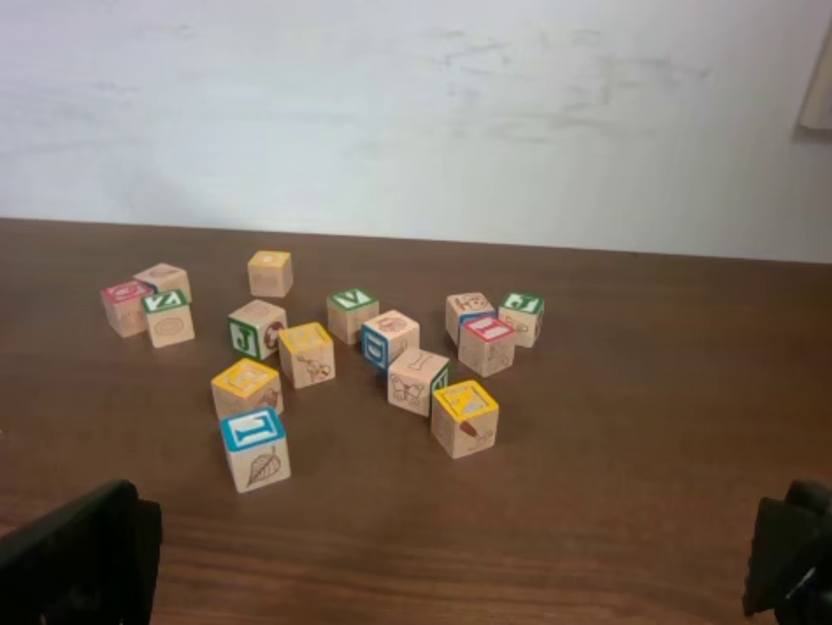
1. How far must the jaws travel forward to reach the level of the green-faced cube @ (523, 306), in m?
about 0.330 meters
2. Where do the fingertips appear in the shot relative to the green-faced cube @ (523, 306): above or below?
below
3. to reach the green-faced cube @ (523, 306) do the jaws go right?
yes
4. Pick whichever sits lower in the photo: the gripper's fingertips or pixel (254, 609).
pixel (254, 609)
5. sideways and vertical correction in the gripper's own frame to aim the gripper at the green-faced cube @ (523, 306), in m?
right: 0.073 meters, then down: 0.111 meters
